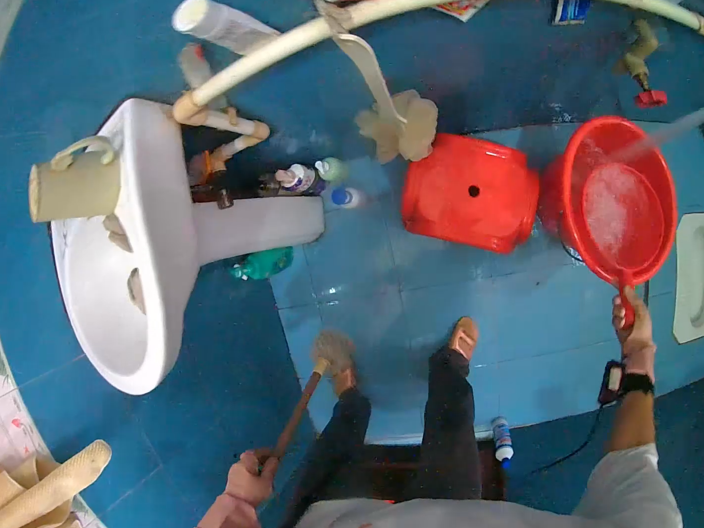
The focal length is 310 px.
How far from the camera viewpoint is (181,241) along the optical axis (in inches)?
12.41

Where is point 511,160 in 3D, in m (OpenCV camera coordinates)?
(0.391, -0.264, 0.647)

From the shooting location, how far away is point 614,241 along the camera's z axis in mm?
434

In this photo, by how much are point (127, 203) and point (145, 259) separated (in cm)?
7.0

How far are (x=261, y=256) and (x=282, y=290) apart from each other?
0.801 ft

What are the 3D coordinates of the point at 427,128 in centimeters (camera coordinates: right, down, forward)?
(13.6, -24.8, 50.2)

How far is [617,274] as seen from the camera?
15.98 inches

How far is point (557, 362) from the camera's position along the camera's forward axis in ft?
2.58

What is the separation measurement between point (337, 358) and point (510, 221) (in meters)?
0.51

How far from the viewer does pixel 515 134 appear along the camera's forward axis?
774 mm

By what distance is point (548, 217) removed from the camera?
79.6 centimetres

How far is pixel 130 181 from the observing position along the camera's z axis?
257 mm

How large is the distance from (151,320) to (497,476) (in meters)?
0.99

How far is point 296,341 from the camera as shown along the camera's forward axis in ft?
3.70

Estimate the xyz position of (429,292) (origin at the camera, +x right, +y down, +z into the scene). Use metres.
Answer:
(0.254, 0.090, 0.966)

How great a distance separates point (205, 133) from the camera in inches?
19.53
